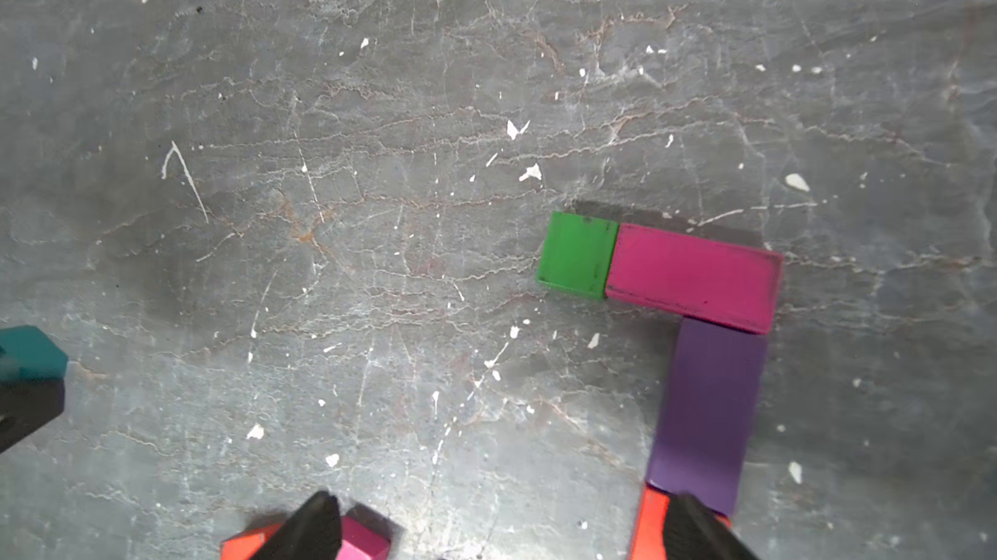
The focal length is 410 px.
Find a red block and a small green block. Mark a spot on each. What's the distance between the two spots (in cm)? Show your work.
Red block: pixel (716, 281), depth ≈ 15.8 cm
Small green block: pixel (581, 238), depth ≈ 17.5 cm
Difference in the image plane ≈ 5.2 cm
Depth difference = 17.5 − 15.8 = 1.7 cm
Distance = √(difference in the image plane² + depth difference²) = √(5.2² + 1.7²) = 5.5 cm
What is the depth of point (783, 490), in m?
0.15
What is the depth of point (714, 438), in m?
0.15
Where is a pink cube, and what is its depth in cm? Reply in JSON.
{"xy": [363, 554], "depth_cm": 18.3}
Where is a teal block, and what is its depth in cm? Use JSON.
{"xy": [21, 356], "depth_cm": 17.3}
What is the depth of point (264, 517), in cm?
21.5
